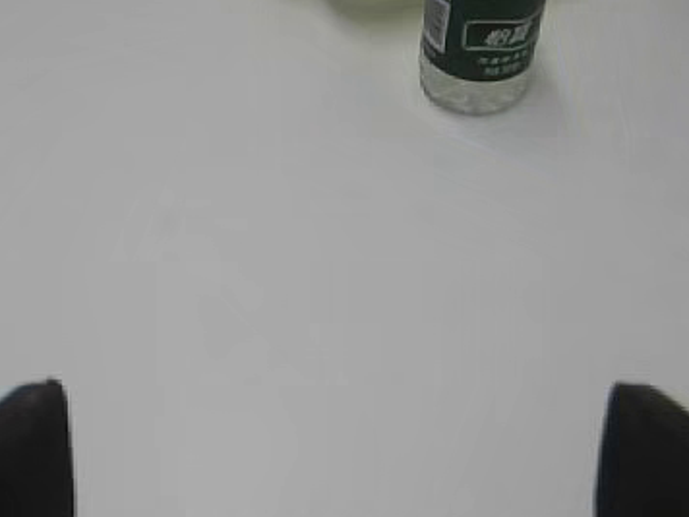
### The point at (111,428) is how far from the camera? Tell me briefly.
About 0.374 metres from the camera.

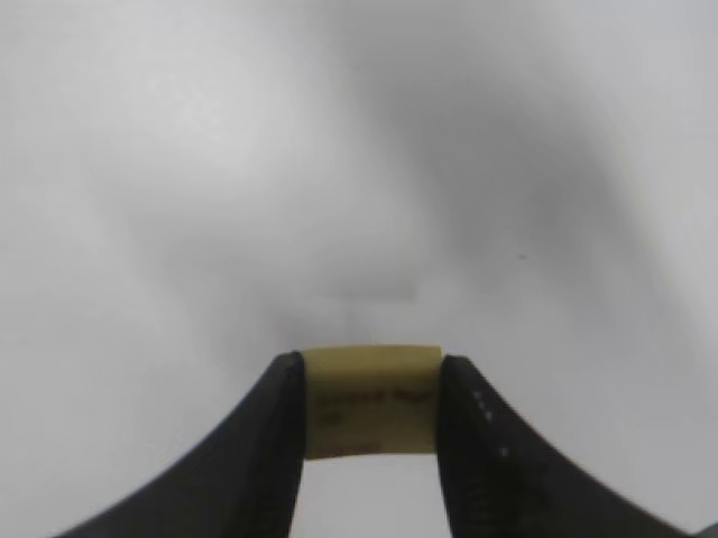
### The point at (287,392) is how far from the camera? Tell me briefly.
About 0.099 metres from the camera.

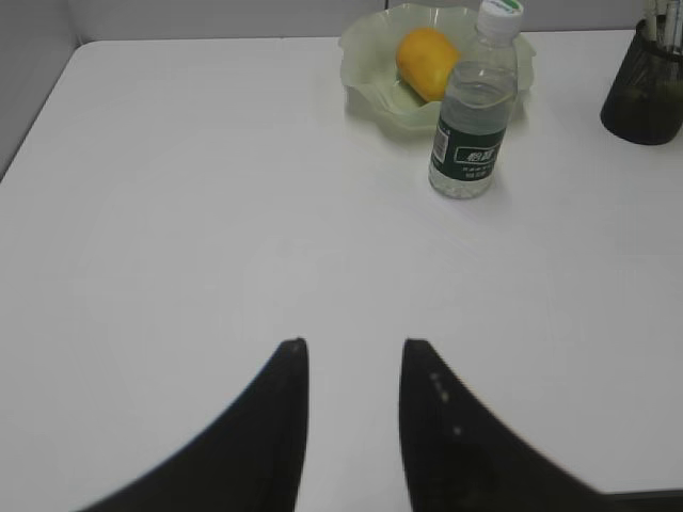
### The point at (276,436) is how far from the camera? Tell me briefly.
About 0.080 metres from the camera.

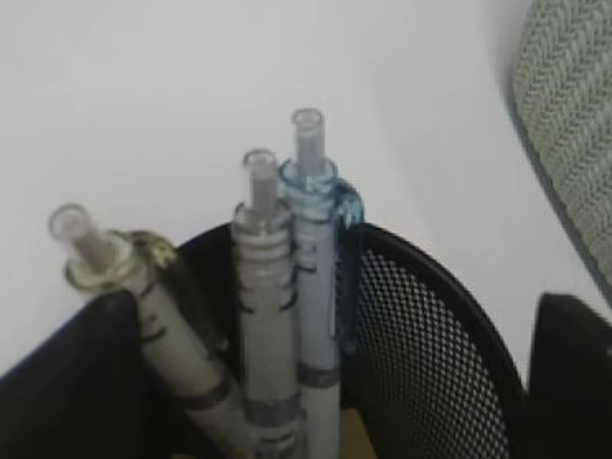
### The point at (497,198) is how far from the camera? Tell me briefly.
About 0.286 metres from the camera.

